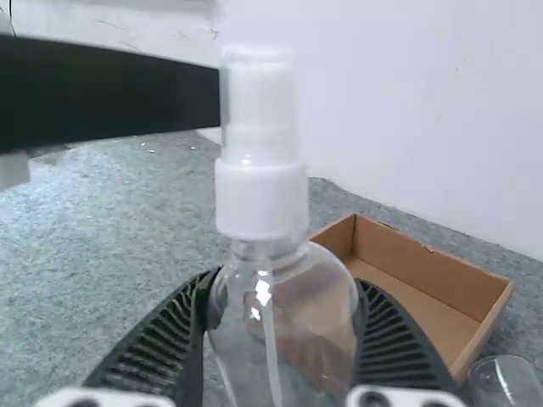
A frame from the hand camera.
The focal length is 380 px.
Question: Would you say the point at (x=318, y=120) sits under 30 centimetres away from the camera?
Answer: no

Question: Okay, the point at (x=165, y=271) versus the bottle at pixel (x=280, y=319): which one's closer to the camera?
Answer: the bottle at pixel (x=280, y=319)

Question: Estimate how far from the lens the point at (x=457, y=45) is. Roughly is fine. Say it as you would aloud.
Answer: forty-one centimetres

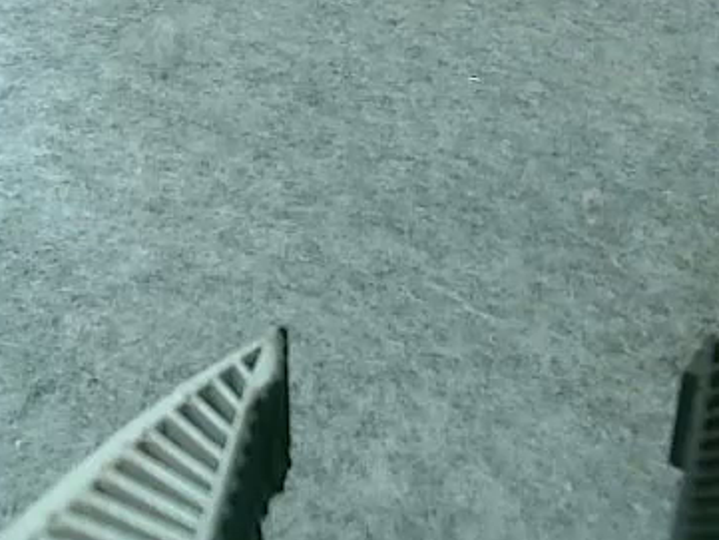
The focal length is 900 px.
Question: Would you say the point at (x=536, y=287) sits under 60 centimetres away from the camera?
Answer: yes

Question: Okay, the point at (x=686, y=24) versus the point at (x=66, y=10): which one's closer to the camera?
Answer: the point at (x=66, y=10)

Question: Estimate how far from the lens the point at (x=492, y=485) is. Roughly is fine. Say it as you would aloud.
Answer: twenty-eight centimetres

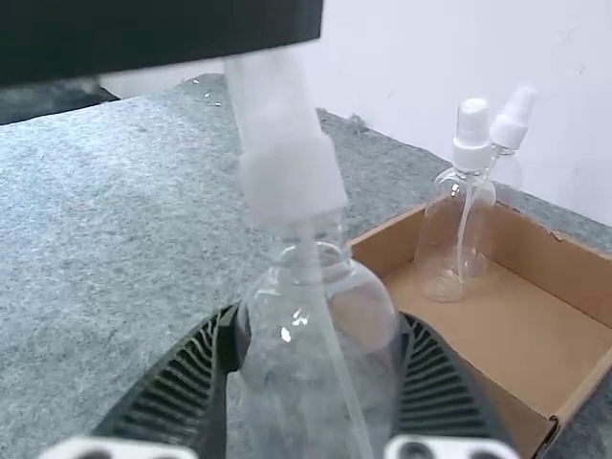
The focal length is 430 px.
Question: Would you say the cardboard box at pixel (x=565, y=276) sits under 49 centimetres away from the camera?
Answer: yes

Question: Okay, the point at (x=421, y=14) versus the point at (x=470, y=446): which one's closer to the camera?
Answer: the point at (x=470, y=446)

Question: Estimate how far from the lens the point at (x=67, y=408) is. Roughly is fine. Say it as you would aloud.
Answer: twenty-five centimetres

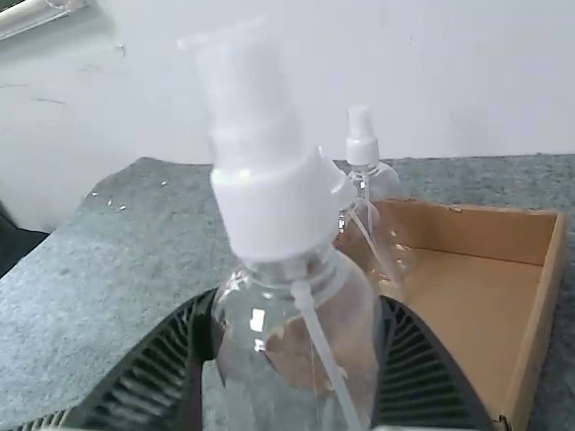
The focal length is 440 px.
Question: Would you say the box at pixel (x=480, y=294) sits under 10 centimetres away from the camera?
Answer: no

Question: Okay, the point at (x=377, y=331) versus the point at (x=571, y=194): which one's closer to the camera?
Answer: the point at (x=377, y=331)

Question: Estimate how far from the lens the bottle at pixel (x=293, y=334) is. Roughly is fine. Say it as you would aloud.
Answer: eleven centimetres

